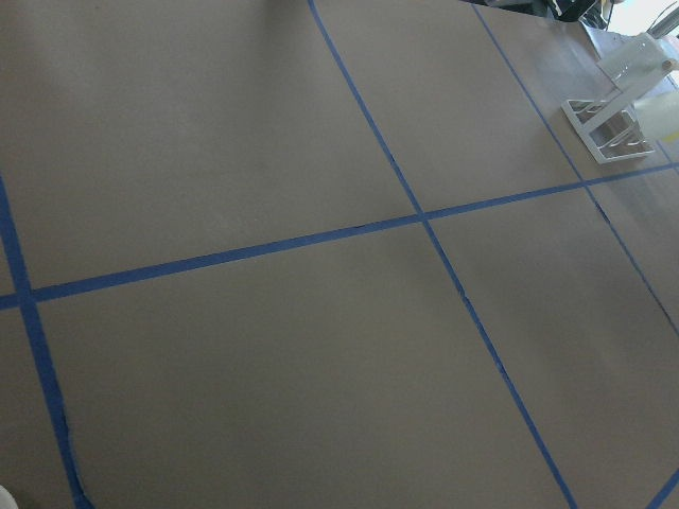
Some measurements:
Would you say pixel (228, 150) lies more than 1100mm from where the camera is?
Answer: no
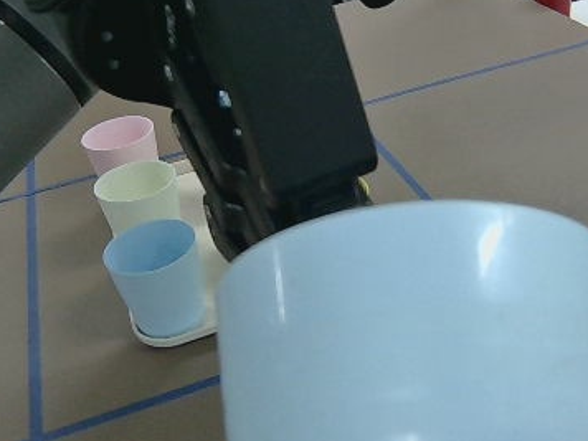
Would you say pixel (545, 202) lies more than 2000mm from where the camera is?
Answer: no
